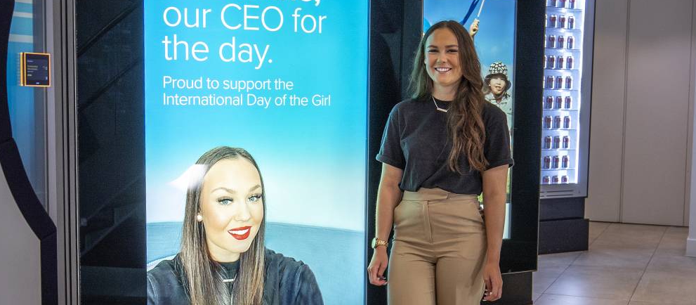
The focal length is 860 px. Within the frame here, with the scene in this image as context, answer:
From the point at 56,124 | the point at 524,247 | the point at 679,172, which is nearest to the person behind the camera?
the point at 56,124

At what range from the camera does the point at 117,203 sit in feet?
10.00

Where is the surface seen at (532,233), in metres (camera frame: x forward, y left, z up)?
(6.33, -1.35, -0.59)

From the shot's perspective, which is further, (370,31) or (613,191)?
(613,191)

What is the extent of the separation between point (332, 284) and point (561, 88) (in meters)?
5.30

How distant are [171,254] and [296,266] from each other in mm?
515

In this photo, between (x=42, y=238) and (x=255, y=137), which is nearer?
(x=255, y=137)

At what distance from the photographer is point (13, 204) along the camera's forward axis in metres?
5.07

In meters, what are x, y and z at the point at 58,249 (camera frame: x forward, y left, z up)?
(3.04, 1.03, -0.34)

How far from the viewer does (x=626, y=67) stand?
10685 millimetres

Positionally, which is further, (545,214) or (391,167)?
(545,214)

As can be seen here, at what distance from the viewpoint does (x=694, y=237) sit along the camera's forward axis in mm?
8549

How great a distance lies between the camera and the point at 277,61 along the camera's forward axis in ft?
10.8

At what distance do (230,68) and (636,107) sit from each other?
845cm

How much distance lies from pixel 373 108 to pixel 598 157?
26.2 ft

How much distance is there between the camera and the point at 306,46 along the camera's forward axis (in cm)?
335

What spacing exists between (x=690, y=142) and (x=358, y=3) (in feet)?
26.6

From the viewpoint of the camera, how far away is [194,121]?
3153 mm

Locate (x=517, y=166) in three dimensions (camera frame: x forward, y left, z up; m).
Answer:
(6.22, -1.21, -0.10)

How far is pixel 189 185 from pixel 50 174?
2.48 metres

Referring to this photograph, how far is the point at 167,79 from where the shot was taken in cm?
309

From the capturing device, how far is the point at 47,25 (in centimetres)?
523

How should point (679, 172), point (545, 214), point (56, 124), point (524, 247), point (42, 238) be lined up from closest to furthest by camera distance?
point (56, 124), point (42, 238), point (524, 247), point (545, 214), point (679, 172)
